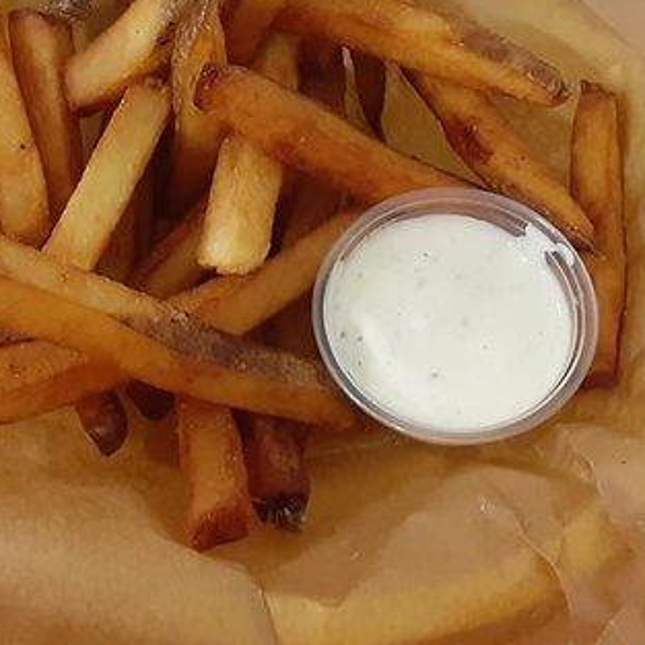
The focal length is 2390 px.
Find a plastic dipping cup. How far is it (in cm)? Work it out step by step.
Pixel: (456, 316)
Endpoints: (314, 289), (594, 343)
Apparent size = √((594 - 314)² + (343 - 289)²) = 285 px
Real size ≈ 6.6 cm
Distance from the camera = focal length × real size / apparent size = 2390 × 6.6 / 285 = 55.3 cm
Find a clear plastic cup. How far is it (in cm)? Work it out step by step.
Pixel: (512, 225)
Endpoints: (326, 258), (594, 349)
Apparent size = √((594 - 326)² + (349 - 258)²) = 283 px
Real size ≈ 6.6 cm
Distance from the camera = focal length × real size / apparent size = 2390 × 6.6 / 283 = 55.7 cm
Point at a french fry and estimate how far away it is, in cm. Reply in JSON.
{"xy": [132, 347], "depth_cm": 50.6}
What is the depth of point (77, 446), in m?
0.55
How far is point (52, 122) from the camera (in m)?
0.55
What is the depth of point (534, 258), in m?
0.56
